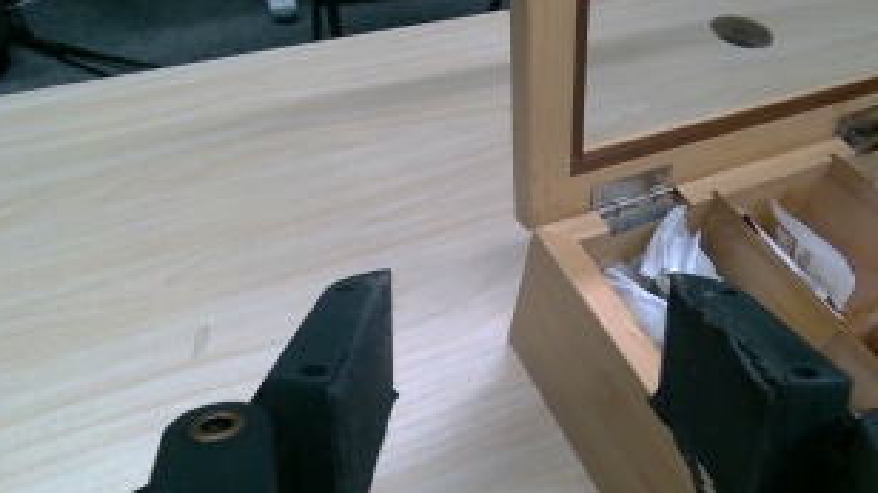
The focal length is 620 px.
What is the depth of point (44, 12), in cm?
153.1
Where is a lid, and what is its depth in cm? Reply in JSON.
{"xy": [685, 78], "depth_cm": 44.0}
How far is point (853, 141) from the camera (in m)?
0.283
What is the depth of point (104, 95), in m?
0.372
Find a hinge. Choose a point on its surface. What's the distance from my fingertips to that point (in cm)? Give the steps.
Where the fingertips would meet: pixel (531, 331), depth ≈ 11.4 cm
Hinge: pixel (637, 198), depth ≈ 24.5 cm
Forward = object depth − fingertip depth = 24.5 − 11.4 = 13.1 cm
Right of the fingertips ≈ 5.3 cm
Down from the fingertips ≈ -4.4 cm
Straight-line distance = √(forward² + right² + down²) = √(13.1² + 5.3² + (-4.4)²) = 14.8 cm
